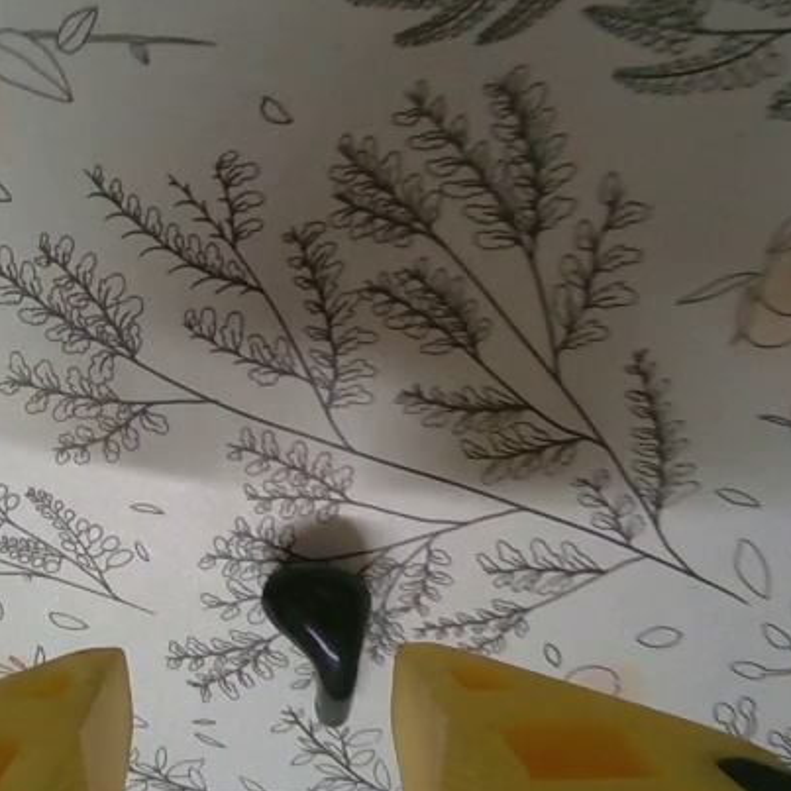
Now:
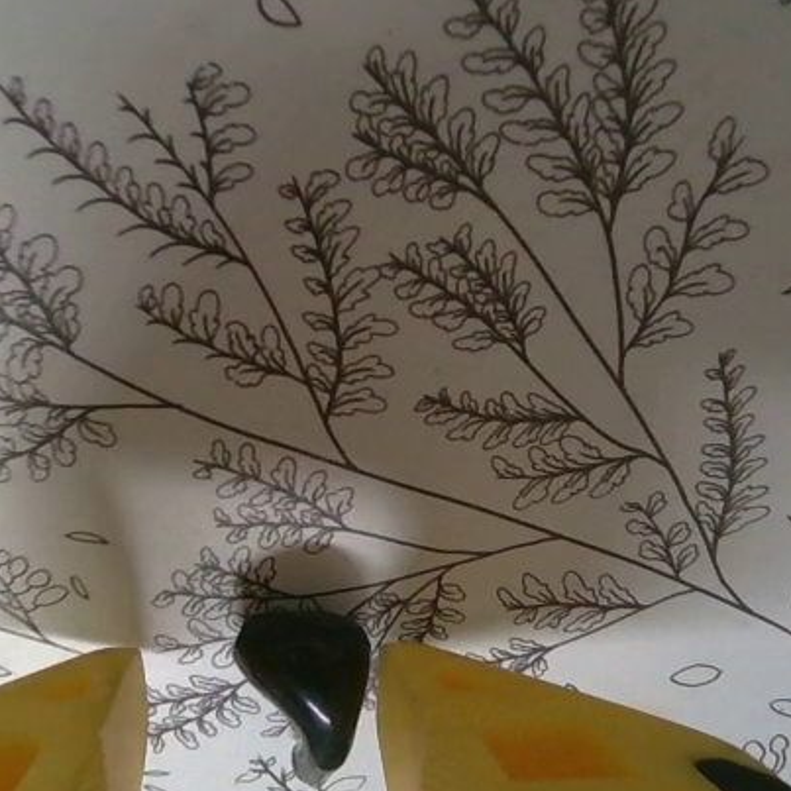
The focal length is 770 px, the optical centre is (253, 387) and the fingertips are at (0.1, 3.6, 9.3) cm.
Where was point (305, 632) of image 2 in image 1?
[318, 587]
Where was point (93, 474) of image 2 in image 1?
[151, 456]
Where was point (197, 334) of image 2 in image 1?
[227, 345]
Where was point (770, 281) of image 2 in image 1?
[665, 294]
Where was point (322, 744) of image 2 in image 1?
[331, 674]
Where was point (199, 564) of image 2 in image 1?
[234, 531]
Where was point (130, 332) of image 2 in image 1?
[178, 344]
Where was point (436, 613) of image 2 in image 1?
[428, 576]
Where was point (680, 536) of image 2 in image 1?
[625, 508]
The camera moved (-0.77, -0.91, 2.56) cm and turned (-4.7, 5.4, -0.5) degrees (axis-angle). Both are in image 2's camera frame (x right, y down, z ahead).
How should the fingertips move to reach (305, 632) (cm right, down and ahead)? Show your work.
In image 1: (318, 587)
Lens distortion: small
With the camera's turn undone = (318, 587) rotated by (4.7, -5.4, 0.5) degrees = (243, 520)
Shift in y = 520 - 632 = -112 px
Pixels from centre = 520 - 387 = 133 px
Depth = (focal length · move down - pixels from centre · move ahead) / shift = (770 · (-0.91) - 133 · 2.56) / (-112) = (-700.7 - 340.48) / (-112) = -1041.18 / (-112) = 9.3 cm
Right of the camera = (x - centre x) · depth / focal length = (305 - 253) · 9.3 / 770 = 0.6 cm
Down from the camera = (y - centre y) · depth / focal length = (632 - 387) · 9.3 / 770 = 3.0 cm
From the fingertips = (right, down, depth) - fingertips = (0.6, 3.0, 9.3) - (0.1, 3.6, 9.3) = (0.5, -0.6, 0.0) cm
Between the fingers? yes
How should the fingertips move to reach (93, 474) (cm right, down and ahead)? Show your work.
In image 1: (151, 456)
Lens distortion: small
With the camera's turn undone = (151, 456) rotated by (4.7, -5.4, 0.5) degrees = (76, 392)
Shift in y = 392 - 474 = -82 px
Pixels from centre = 392 - 387 = 5 px
Depth = (focal length · move down - pixels from centre · move ahead) / shift = (770 · (-0.91) - 5 · 2.56) / (-82) = (-700.7 - 12.8) / (-82) = -713.5 / (-82) = 8.7 cm
Right of the camera = (x - centre x) · depth / focal length = (93 - 253) · 8.7 / 770 = -1.8 cm
Down from the camera = (y - centre y) · depth / focal length = (474 - 387) · 8.7 / 770 = 1.0 cm
From the fingertips = (right, down, depth) - fingertips = (-1.8, 1.0, 8.7) - (0.1, 3.6, 9.3) = (-1.9, -2.6, -0.6) cm
Between the fingers? no
